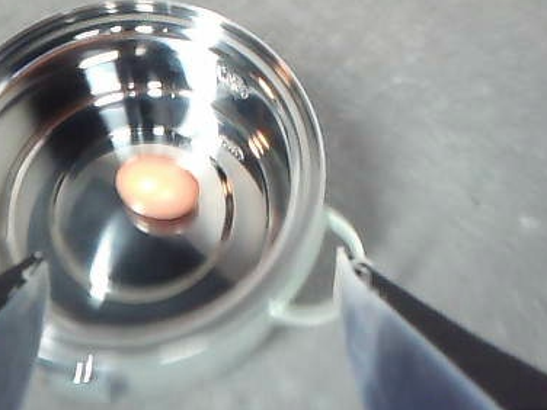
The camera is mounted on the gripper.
check: width of the egg < 7.8cm?
A: No
B: Yes
Answer: B
What's the range from the camera to the pot?
A: 5cm
B: 45cm
C: 10cm
D: 22cm
Answer: B
Can you measure the egg @ (x=157, y=188) to the pot @ (x=76, y=227)?
A: 4cm
B: 7cm
Answer: B
